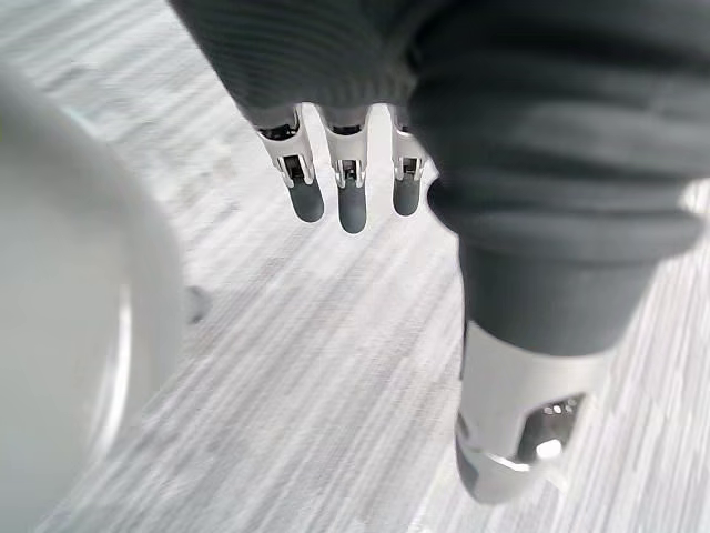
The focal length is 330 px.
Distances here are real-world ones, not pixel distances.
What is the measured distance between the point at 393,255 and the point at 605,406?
836mm

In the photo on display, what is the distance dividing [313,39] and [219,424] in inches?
21.11

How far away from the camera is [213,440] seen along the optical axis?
0.476m

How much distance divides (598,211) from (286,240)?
0.554 m

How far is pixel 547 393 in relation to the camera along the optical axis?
61mm

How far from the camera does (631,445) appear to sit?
41.40 inches

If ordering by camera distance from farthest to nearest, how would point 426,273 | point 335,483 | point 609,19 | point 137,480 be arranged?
1. point 426,273
2. point 335,483
3. point 137,480
4. point 609,19

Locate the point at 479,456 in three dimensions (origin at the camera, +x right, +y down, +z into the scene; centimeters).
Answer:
(2.6, 4.0, 7.4)

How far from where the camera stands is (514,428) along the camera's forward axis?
2.64 inches

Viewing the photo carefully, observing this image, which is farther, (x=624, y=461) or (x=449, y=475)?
(x=624, y=461)

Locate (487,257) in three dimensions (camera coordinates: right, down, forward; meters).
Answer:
(0.021, -0.003, 0.056)

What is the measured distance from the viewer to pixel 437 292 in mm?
717

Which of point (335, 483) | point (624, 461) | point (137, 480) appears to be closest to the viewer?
point (137, 480)

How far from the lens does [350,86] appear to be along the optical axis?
0.063m

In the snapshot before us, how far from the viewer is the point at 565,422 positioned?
0.214 ft

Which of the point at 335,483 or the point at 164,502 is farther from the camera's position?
the point at 335,483

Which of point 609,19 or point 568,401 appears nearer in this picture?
point 609,19

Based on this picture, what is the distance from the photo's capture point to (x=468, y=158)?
0.164ft

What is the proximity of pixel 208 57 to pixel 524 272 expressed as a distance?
0.073 m

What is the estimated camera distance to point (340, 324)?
595 mm

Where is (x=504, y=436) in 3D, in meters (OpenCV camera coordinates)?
(0.029, 0.033, 0.069)

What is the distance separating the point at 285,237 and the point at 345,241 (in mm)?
112

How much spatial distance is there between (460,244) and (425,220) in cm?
69.0
